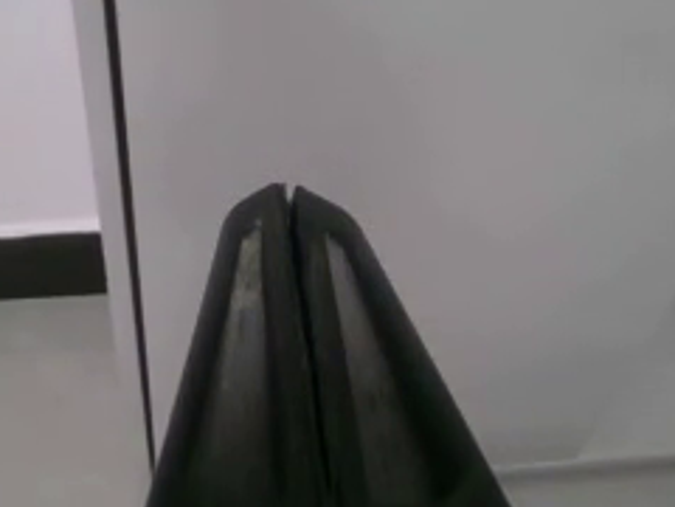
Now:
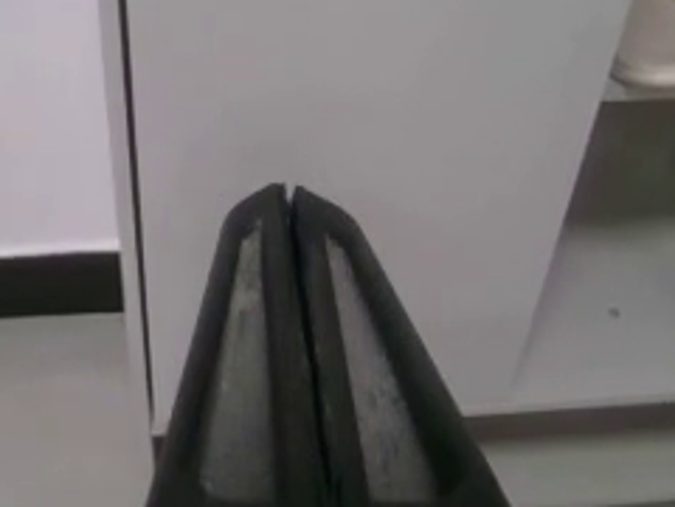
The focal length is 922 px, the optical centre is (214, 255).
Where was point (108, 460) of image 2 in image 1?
[101, 483]
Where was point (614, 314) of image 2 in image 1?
out of view
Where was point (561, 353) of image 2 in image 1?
[641, 401]
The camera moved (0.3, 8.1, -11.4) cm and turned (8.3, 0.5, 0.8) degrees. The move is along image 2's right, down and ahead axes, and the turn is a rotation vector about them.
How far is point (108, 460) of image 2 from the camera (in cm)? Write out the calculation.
Match in image 1: (101, 483)
Lens distortion: small
With the camera's turn undone = (101, 483) rotated by (-8.3, -0.5, -0.8) degrees = (91, 633)
Disparity in y = 633 - 460 = 173 px
Pixels from centre = 633 - 255 = 378 px
Depth = (focal length × move down - pixels from centre × move ahead) / disparity = (922 × 8.1 - 378 × (-11.4)) / 173 = (7468.2 - (-4309.2)) / 173 = 11777.4 / 173 = 68.1 cm
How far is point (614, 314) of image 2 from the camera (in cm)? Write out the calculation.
Match in image 1: out of view, so can't triangulate
Estimated depth ≈ 60.9 cm
